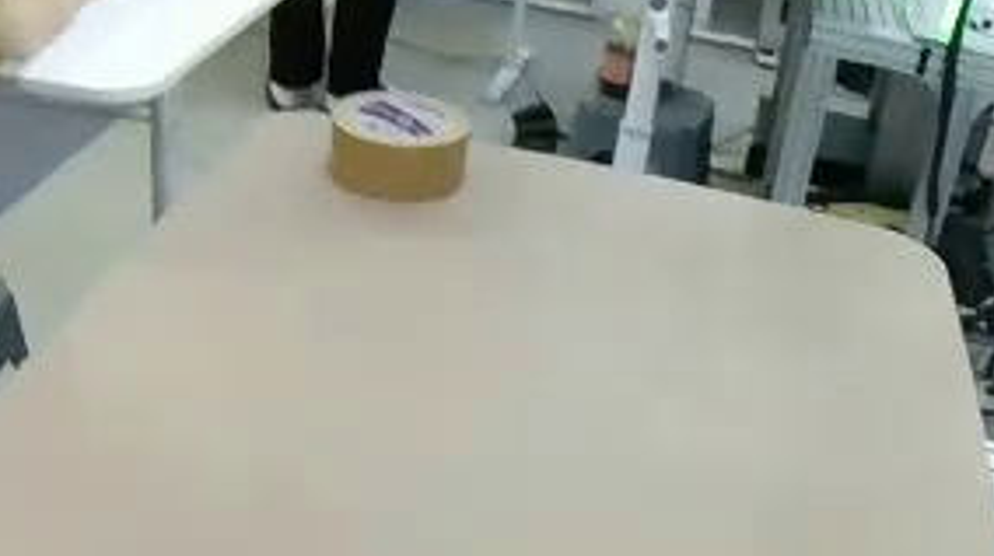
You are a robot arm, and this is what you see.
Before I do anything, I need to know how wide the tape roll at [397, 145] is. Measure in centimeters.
10.8 centimeters.
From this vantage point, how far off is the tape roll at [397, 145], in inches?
38.9 inches.
